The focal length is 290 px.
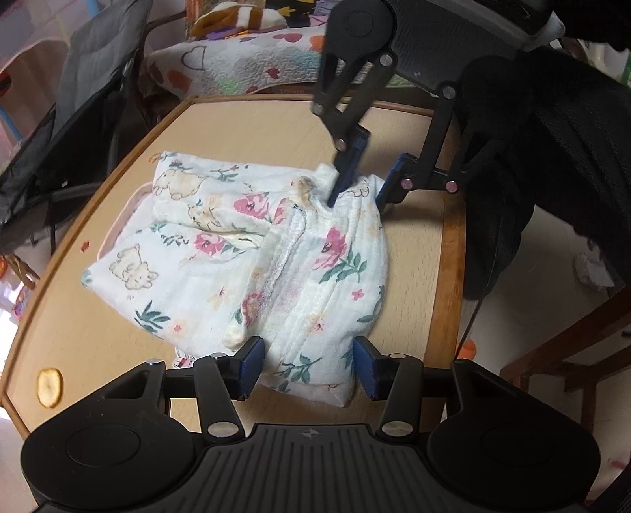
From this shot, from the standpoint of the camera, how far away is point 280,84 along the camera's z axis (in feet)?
2.671

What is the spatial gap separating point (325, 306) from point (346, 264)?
27mm

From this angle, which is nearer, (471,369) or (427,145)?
(471,369)

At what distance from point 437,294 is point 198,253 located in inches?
6.31

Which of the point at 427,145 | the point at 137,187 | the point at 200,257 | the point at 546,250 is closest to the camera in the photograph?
the point at 427,145

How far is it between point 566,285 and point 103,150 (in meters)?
1.459

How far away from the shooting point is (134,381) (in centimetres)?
7.8

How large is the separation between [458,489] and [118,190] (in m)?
0.373

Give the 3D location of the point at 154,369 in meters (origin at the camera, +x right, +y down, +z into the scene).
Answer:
(-0.053, 0.032, 0.086)

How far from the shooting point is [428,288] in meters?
0.181

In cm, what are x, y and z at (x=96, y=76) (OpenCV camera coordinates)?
(-67.0, -61.3, 57.5)

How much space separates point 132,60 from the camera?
0.515 m

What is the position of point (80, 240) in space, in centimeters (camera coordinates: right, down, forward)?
(-25.3, -3.7, 25.0)

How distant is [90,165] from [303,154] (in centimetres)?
61.6

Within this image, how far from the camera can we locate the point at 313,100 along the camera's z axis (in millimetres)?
176

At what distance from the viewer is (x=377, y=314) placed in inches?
6.67

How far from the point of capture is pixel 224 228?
20.2 centimetres

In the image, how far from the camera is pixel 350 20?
12.6 centimetres

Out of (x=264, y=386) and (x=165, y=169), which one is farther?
(x=165, y=169)

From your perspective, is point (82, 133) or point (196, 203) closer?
point (196, 203)

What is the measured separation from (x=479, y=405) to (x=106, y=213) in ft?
1.144

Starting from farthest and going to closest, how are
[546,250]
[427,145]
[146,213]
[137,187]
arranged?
[546,250] → [137,187] → [146,213] → [427,145]

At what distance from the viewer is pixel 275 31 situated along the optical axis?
29.50 inches
